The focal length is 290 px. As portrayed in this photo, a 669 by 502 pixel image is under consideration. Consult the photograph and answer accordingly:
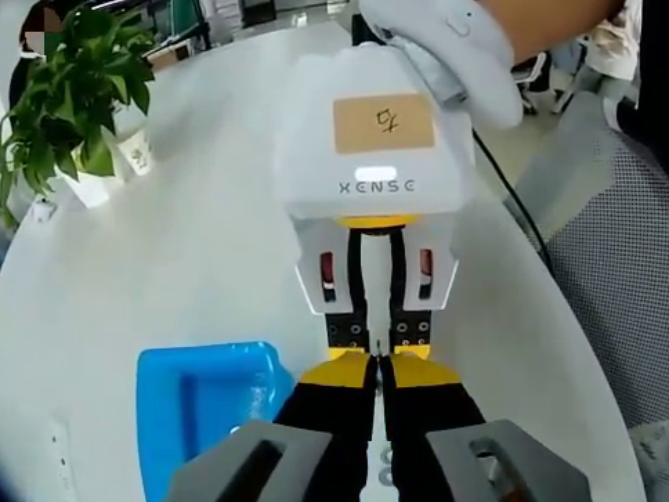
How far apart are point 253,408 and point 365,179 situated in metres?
0.208

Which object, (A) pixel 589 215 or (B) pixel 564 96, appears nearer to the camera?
(A) pixel 589 215

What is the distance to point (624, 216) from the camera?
0.578ft

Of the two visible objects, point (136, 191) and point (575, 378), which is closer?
point (575, 378)

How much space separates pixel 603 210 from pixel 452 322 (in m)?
0.201

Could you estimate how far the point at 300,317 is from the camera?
0.249 meters

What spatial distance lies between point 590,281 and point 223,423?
0.365 m

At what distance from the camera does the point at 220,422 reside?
19.6 centimetres

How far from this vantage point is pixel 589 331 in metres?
0.206

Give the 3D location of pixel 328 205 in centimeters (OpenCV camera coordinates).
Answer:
(-0.2, -1.2, 7.6)

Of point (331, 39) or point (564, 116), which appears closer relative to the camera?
point (564, 116)

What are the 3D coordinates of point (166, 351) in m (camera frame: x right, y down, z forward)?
(-0.130, 0.078, 0.188)

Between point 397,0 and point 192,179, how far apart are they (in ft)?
1.379

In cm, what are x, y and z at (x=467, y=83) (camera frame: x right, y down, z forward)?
(3.6, -4.6, 6.5)

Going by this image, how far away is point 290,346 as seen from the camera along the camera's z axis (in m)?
0.235

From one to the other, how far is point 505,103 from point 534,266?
0.232m

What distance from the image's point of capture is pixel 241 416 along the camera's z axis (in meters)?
0.199

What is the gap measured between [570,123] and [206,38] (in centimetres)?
174.4

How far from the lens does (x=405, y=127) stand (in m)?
0.068

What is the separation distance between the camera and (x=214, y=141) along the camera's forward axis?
46.8cm

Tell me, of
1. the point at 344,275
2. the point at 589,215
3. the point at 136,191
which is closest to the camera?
the point at 344,275

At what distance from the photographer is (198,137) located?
49.1 cm

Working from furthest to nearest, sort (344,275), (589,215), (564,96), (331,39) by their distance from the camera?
(564,96), (331,39), (589,215), (344,275)
